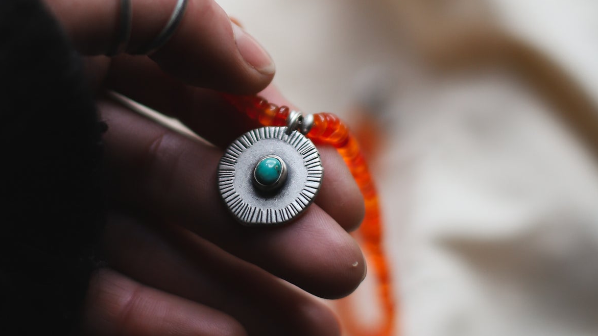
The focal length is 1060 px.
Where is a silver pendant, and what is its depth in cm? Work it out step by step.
Location: (271, 172)
Edge pixels: (233, 214), (311, 116)
Span in pixels = sqrt((311 - 233)**2 + (214 - 116)**2) = 125 px
True span ~ 2.6 cm
Depth = focal length * true span / span in pixels = 1060 * 2.6 / 125 = 22.0 cm
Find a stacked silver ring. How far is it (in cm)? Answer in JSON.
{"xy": [128, 5], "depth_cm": 20.6}
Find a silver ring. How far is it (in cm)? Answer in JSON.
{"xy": [121, 3], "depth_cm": 20.6}
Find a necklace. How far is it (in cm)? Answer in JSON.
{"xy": [294, 184], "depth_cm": 21.7}
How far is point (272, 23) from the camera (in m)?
0.290
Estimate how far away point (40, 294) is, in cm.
21.6
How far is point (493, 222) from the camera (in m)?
0.260
